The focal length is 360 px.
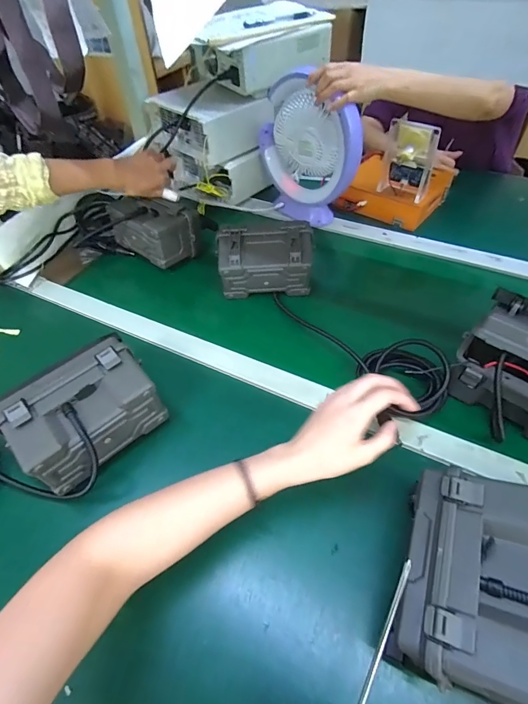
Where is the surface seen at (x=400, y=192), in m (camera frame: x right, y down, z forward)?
(0.288, -0.335, 0.767)

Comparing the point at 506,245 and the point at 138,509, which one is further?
the point at 506,245

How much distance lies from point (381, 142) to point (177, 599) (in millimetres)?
837

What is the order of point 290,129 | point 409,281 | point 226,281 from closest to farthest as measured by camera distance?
point 226,281
point 290,129
point 409,281

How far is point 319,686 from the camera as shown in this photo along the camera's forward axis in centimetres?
34.1

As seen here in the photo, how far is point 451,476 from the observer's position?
35.8 cm

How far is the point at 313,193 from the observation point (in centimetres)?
77.7

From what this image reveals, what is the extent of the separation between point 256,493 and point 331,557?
0.135 m

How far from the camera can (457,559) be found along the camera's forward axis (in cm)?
31.7

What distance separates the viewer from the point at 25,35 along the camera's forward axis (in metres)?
0.331

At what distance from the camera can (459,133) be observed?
35.01 inches

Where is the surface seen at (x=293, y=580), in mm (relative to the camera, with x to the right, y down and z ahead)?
(32, 247, 394)

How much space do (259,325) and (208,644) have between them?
0.581 meters

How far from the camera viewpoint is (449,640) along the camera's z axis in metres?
0.277

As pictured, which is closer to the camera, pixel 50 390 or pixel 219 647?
pixel 219 647

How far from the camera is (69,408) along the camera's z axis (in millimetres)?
431

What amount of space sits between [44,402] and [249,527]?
0.921 feet

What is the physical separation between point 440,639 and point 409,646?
0.093 feet

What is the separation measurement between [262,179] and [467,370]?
0.640 m

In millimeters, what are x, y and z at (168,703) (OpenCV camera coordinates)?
(-89, 328, 341)

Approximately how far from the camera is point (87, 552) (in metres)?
0.306

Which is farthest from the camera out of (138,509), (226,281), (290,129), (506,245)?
(506,245)
